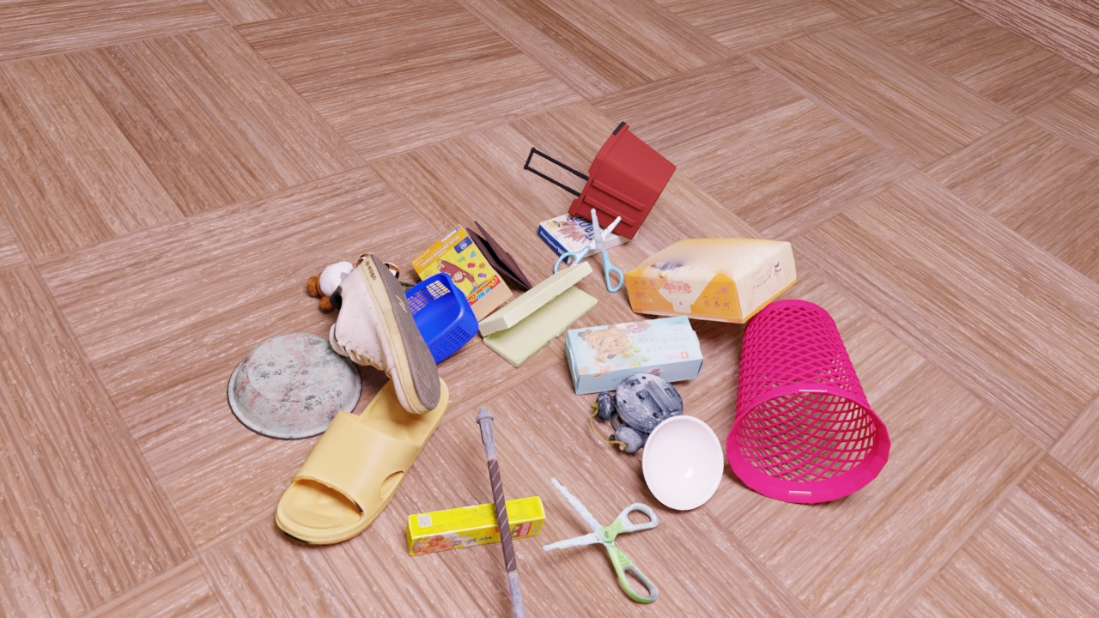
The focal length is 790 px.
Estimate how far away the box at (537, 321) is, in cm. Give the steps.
Edge pixels: (483, 342), (592, 271)
Actual size ≈ 18.2 cm
Size in pixels = √((592 − 483)² + (342 − 271)²) = 130 px
Distance = focal length × actual size / size in pixels = 790 × 18.2 / 130 = 110.6 cm
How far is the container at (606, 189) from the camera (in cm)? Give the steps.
Edge pixels: (531, 148), (634, 237)
Actual size ≈ 21.2 cm
Size in pixels = √((634 − 531)² + (237 − 148)²) = 136 px
Distance = focal length × actual size / size in pixels = 790 × 21.2 / 136 = 123.1 cm
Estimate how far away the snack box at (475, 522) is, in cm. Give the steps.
Edge pixels: (406, 536), (545, 514)
Actual size ≈ 15.2 cm
Size in pixels = √((545 − 406)² + (536 − 514)²) = 141 px
Distance = focal length × actual size / size in pixels = 790 × 15.2 / 141 = 85.2 cm
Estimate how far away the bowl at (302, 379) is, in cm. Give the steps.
Edge pixels: (227, 388), (362, 388)
Actual size ≈ 16.3 cm
Size in pixels = 362 − 227 = 135 px
Distance = focal length × actual size / size in pixels = 790 × 16.3 / 135 = 95.4 cm
